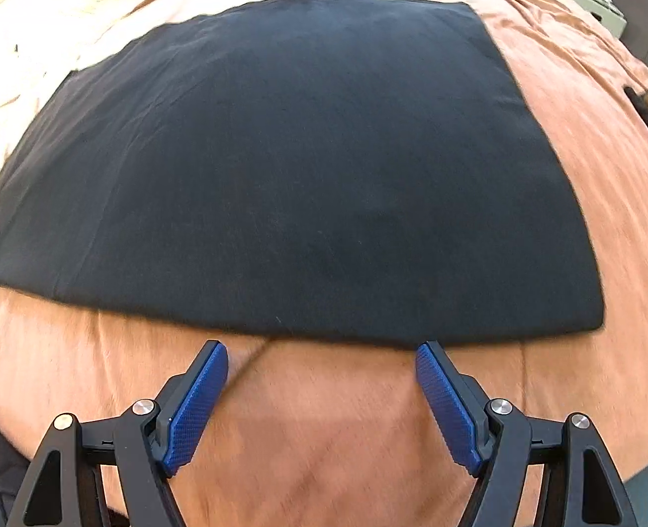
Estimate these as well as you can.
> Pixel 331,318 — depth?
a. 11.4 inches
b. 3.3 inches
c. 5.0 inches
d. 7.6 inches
c. 5.0 inches
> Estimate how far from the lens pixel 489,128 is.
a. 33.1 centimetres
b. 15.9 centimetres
b. 15.9 centimetres
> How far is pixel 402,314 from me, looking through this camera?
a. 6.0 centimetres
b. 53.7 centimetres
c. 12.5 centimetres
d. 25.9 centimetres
c. 12.5 centimetres
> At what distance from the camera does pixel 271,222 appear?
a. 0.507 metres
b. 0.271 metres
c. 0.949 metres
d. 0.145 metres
d. 0.145 metres
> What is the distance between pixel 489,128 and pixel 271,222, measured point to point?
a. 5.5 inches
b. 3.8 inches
a. 5.5 inches
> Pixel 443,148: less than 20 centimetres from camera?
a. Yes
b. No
a. Yes
